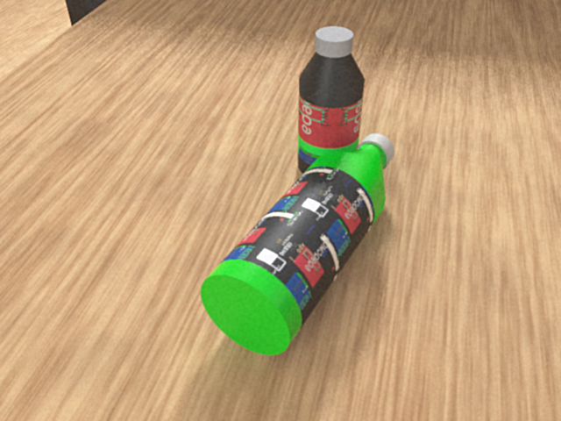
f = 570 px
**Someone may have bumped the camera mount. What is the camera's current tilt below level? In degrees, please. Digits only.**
40

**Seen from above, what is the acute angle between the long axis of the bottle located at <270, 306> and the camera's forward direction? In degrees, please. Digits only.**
31

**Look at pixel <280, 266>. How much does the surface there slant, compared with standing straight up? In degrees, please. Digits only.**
67

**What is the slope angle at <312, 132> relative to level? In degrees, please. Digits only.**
90

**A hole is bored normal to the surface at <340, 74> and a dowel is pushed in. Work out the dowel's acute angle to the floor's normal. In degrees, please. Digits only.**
60

